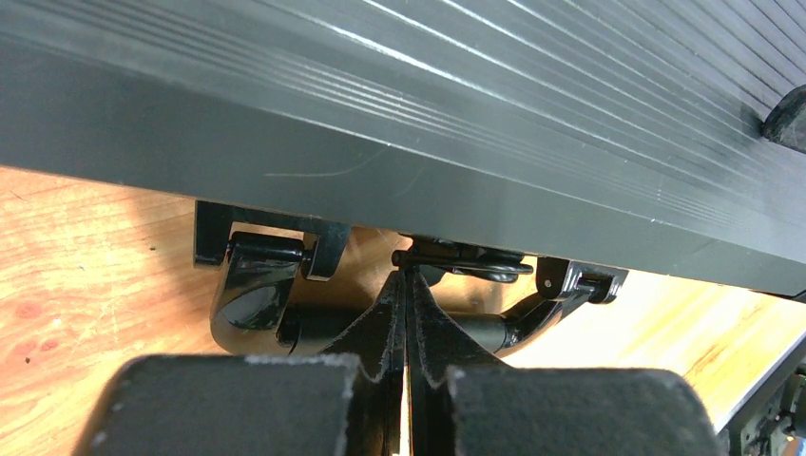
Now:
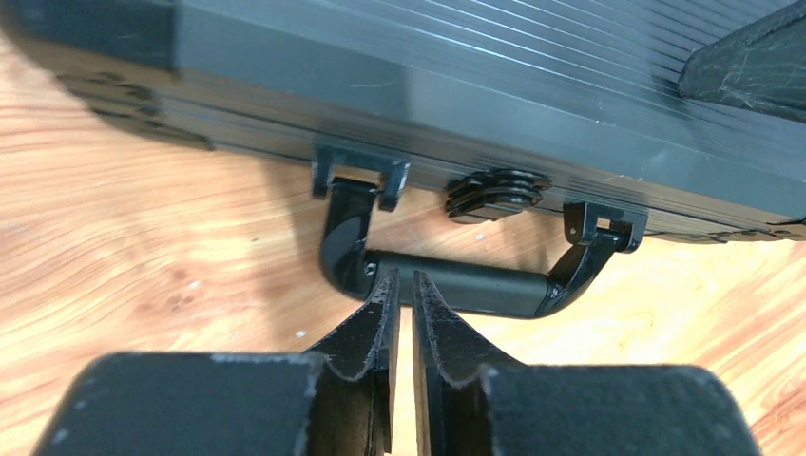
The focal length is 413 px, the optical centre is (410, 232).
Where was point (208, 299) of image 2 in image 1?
[85, 340]
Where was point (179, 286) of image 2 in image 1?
[30, 329]
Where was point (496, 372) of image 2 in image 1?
on the gripper
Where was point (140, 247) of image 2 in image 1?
out of view
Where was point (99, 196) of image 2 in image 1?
out of view
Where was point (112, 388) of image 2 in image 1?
on the gripper
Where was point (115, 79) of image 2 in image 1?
out of view
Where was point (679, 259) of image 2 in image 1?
hidden
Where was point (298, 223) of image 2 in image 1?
hidden
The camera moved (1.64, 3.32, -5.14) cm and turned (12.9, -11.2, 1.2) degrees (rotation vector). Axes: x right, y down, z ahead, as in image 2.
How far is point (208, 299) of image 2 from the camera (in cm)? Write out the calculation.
In image 1: (85, 340)
Lens distortion: small
Corrected for the turn = (85, 340) rotated by (-12.9, 11.2, -1.2) degrees = (182, 432)
Shift in y = 432 − 299 = 133 px
Pixels from centre = 432 − 232 = 200 px
Depth = (focal length × move down − pixels from centre × move ahead) / shift = (413 × 3.32 − 200 × (-5.14)) / 133 = (1371.16 − (-1028)) / 133 = 2399.16 / 133 = 18.0 cm
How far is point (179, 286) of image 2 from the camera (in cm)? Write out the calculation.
In image 1: (30, 329)
Lens distortion: small
Corrected for the turn = (30, 329) rotated by (-12.9, 11.2, -1.2) degrees = (139, 419)
Shift in y = 419 − 286 = 133 px
Pixels from centre = 419 − 232 = 187 px
Depth = (focal length × move down − pixels from centre × move ahead) / shift = (413 × 3.32 − 187 × (-5.14)) / 133 = (1371.16 − (-961.18)) / 133 = 2332.34 / 133 = 17.5 cm
